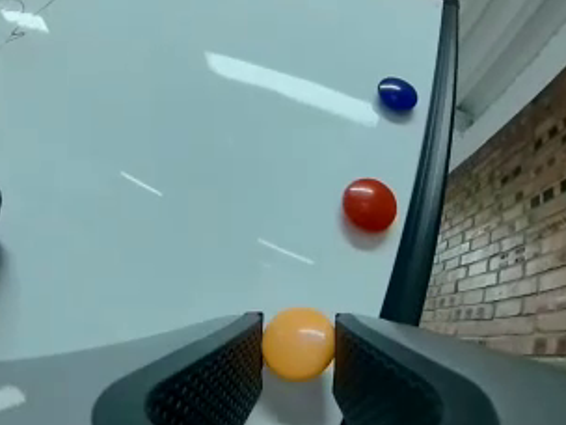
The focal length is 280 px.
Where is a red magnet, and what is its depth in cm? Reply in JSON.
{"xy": [369, 204], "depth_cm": 14.2}
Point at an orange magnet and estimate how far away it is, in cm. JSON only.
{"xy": [298, 343], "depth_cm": 11.0}
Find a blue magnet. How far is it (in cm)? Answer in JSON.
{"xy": [397, 95], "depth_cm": 18.6}
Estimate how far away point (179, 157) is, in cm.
15.6
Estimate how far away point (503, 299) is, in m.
0.778
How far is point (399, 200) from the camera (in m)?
0.158
